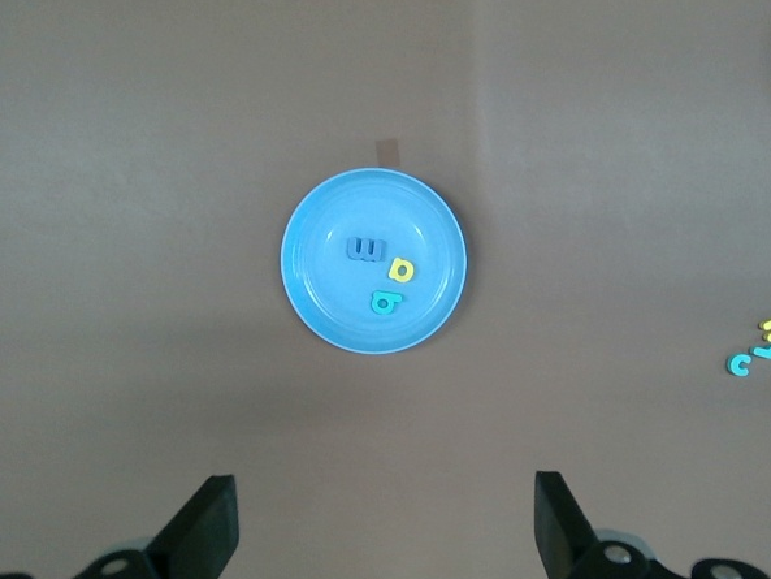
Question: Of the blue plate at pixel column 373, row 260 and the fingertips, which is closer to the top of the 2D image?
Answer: The blue plate at pixel column 373, row 260 is closer to the top edge than the fingertips.

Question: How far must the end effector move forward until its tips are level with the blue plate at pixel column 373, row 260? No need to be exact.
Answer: The fingertips would draw level with the blue plate at pixel column 373, row 260 after a forward move of 16 in.

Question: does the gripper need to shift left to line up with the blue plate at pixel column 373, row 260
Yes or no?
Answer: Yes

